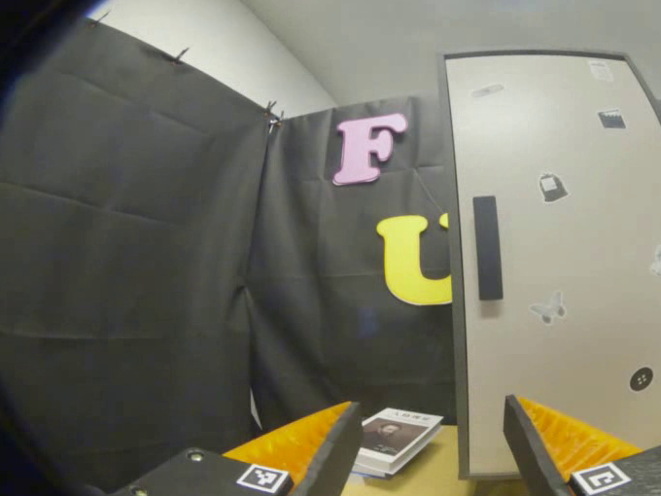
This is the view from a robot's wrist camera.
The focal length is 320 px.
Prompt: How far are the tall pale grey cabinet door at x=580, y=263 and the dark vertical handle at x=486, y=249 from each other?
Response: 14.4 cm

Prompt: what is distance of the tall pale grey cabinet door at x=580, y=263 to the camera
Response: 32.1 cm

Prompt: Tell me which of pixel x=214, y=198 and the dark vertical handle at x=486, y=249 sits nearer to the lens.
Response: The dark vertical handle at x=486, y=249

